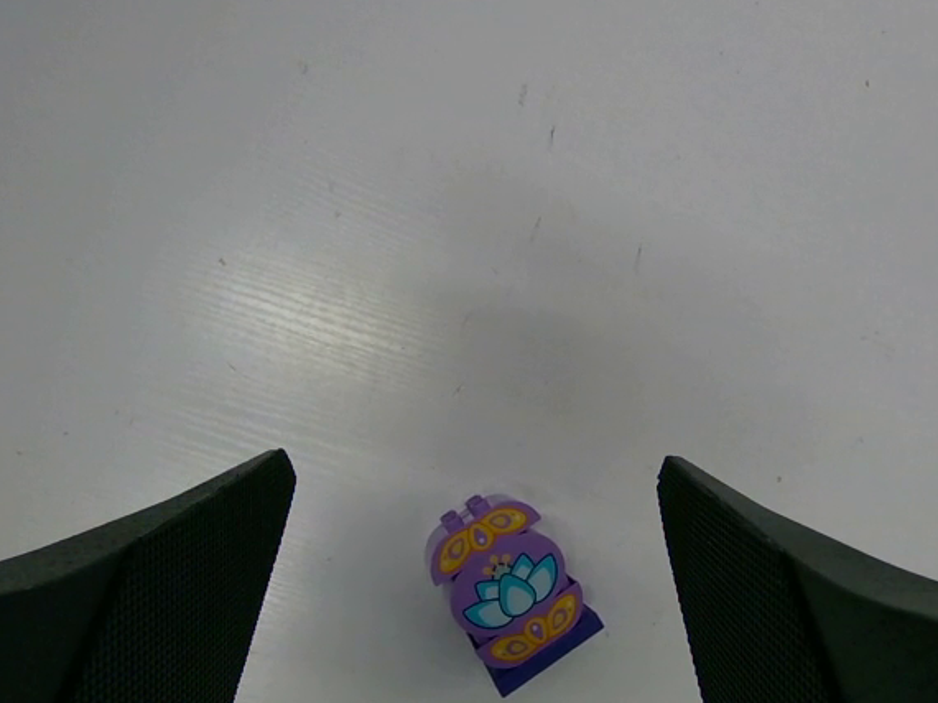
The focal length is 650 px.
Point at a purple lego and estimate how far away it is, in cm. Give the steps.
Pixel: (524, 614)
Edges: (455, 617), (561, 553)
Size in pixels = √((561 − 455)² + (617 − 553)²) = 124 px
Physical size ≈ 6.2 cm
Distance = focal length × physical size ÷ size in pixels = 650 × 6.2 ÷ 124 = 32.5 cm
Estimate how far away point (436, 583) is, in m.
0.320
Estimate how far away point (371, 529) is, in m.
0.344
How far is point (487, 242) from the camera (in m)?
0.364
